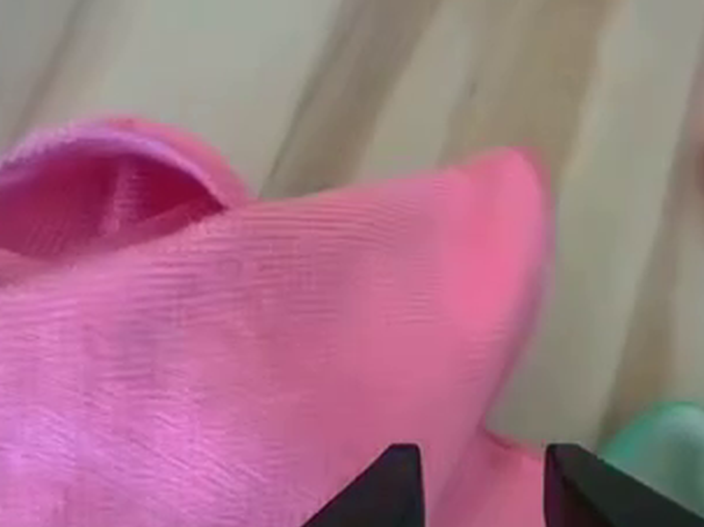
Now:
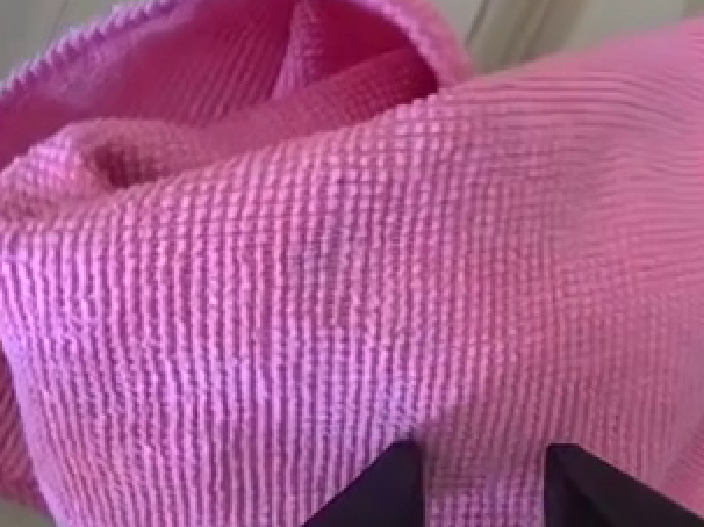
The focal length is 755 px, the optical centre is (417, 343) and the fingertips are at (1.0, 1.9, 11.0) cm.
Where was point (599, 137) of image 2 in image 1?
[353, 247]
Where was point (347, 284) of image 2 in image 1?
[159, 353]
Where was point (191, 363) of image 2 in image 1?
[33, 428]
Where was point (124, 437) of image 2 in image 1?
out of view
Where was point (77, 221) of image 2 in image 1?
out of view
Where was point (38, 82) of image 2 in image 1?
out of view
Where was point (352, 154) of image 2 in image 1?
[158, 256]
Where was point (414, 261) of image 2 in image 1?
[212, 333]
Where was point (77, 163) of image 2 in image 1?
out of view
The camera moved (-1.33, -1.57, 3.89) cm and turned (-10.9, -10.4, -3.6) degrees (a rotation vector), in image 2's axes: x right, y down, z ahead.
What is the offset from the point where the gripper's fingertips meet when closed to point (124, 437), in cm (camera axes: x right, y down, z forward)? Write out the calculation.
Match in image 1: out of view, so can't triangulate
Depth by eye ≈ 11.2 cm
Right of the camera = (x - centre x) × depth / focal length = (124 - 417) × 11.2 / 755 = -4.3 cm
Down from the camera = (y - centre y) × depth / focal length = (437 - 343) × 11.2 / 755 = 1.4 cm
Offset = (right, down, depth) - fingertips = (-4.3, 1.4, 11.2) - (1.0, 1.9, 11.0) = (-5.3, -0.5, 0.2) cm
Between the fingers? no
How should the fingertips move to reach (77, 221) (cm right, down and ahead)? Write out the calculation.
Match in image 1: out of view, so can't triangulate
Depth by eye ≈ 10.4 cm
Right of the camera = (x - centre x) × depth / focal length = (77 - 417) × 10.4 / 755 = -4.7 cm
Down from the camera = (y - centre y) × depth / focal length = (221 - 343) × 10.4 / 755 = -1.7 cm
Offset = (right, down, depth) - fingertips = (-4.7, -1.7, 10.4) - (1.0, 1.9, 11.0) = (-5.7, -3.6, -0.6) cm
Between the fingers? no
